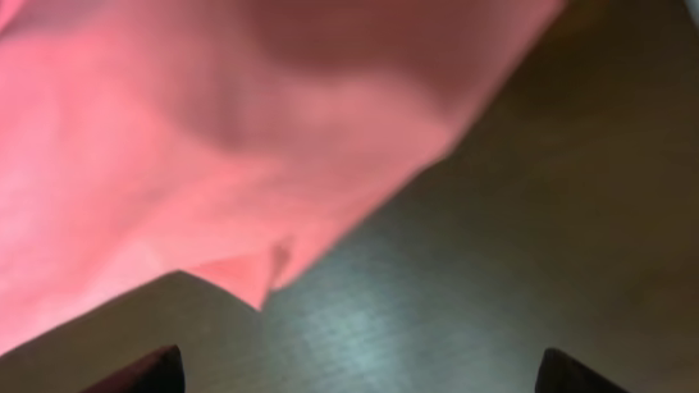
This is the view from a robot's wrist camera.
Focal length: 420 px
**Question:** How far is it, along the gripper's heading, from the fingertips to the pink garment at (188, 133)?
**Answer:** approximately 8.5 cm

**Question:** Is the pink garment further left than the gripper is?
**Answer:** yes

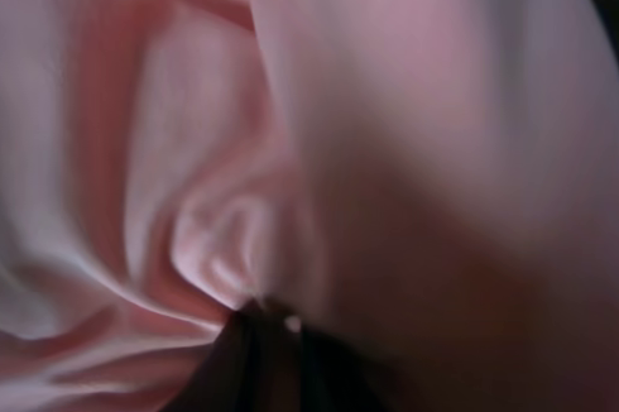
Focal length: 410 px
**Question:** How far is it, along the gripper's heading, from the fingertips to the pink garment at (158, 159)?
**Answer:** approximately 1.2 cm

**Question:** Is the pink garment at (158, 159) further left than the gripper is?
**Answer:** yes

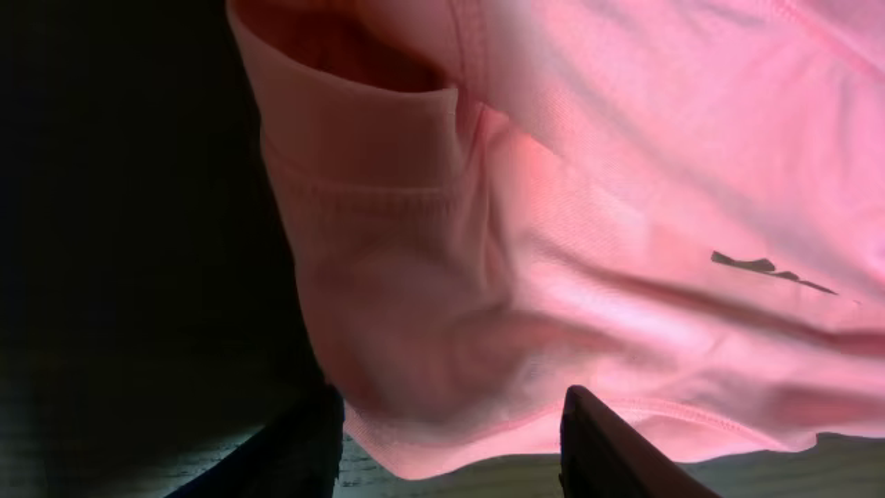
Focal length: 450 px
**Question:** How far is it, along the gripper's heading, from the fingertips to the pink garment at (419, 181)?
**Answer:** approximately 1.7 cm

